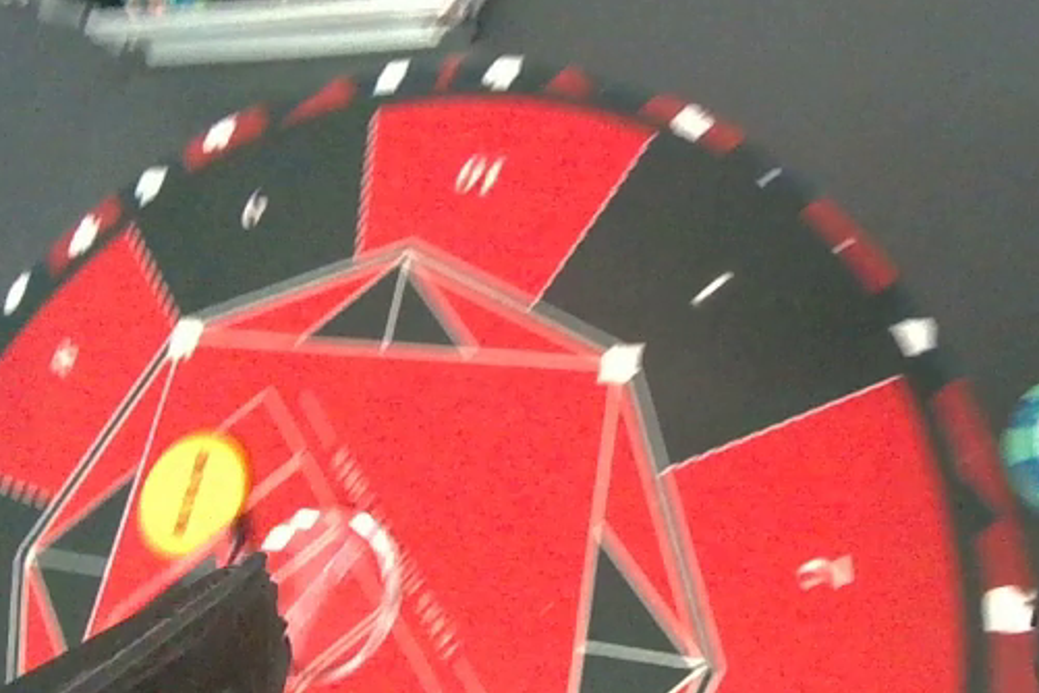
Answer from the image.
> Is the yellow-orange disc near column 193, row 494's width bigger than 10 cm?
no
> Please report the distance between the lens and the yellow-orange disc near column 193, row 494. Use cm. Leave out the unit.
32.8
